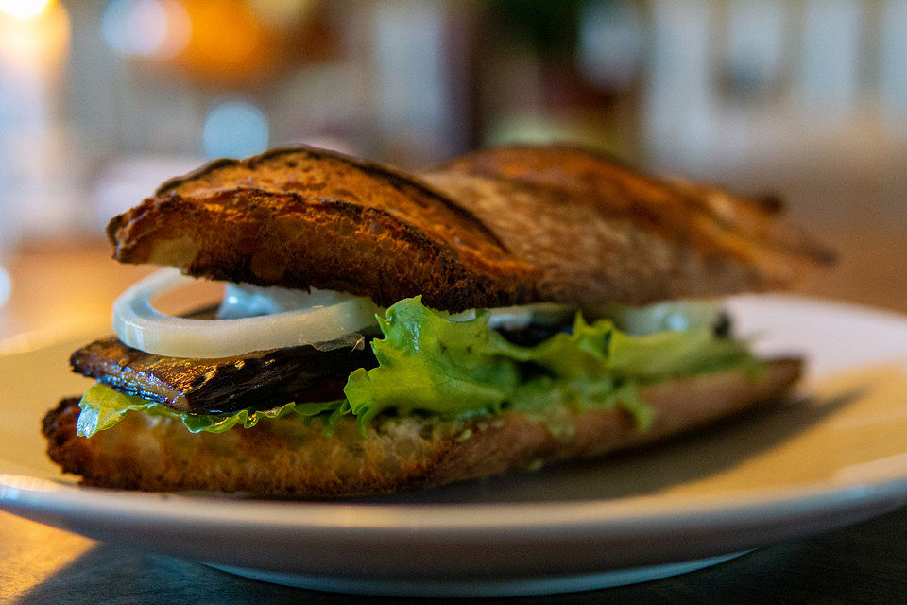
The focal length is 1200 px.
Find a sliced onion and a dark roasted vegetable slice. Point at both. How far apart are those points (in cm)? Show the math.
Sliced onion: pixel (231, 331), depth ≈ 25.9 cm
Dark roasted vegetable slice: pixel (220, 376), depth ≈ 24.9 cm
Gap across the image ≈ 0.9 cm
Depth gap = 25.9 - 24.9 = 1.0 cm
Distance = sqrt(gap across the image^2 + depth gap^2) = sqrt(0.9^2 + 1.0^2) = 1.3 cm
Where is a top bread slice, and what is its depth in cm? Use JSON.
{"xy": [465, 232], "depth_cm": 28.3}
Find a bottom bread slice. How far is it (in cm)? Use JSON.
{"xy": [388, 444], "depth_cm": 25.8}
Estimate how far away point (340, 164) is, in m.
0.291
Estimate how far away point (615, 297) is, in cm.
30.9
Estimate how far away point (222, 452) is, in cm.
26.1
